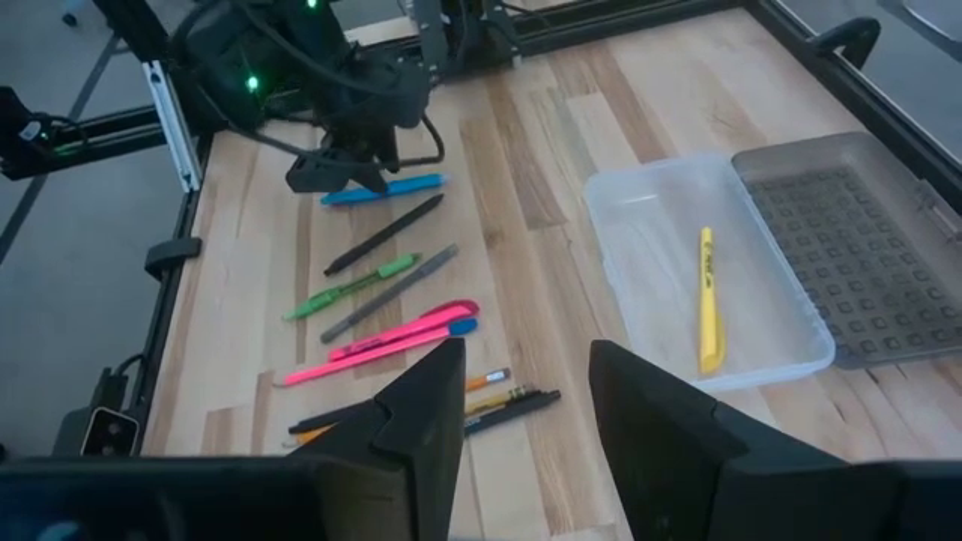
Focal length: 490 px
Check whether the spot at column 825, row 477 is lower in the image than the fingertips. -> Yes.
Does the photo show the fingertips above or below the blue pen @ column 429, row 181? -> Below.
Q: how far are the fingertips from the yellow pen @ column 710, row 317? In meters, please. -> 0.322 m.
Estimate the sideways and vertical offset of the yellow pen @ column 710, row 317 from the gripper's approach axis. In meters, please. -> Right 0.168 m and down 0.112 m.
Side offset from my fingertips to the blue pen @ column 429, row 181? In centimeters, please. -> Left 7.0 cm.
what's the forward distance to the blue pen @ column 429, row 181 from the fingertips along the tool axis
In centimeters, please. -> 43.2 cm.
